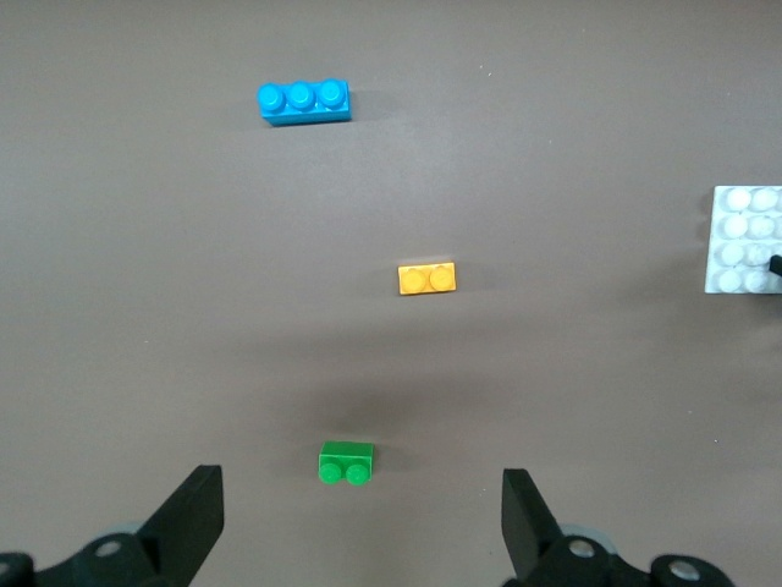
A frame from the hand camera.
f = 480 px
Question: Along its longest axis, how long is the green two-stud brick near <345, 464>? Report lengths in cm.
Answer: about 6.5cm

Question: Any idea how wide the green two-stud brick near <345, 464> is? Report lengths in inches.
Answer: about 1.7in

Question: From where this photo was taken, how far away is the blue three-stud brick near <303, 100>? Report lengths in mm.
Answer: about 486mm

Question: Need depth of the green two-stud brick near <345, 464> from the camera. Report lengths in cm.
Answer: about 56.0cm

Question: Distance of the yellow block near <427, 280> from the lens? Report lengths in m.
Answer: about 0.528m

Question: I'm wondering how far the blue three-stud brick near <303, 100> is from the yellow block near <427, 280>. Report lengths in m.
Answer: about 0.229m

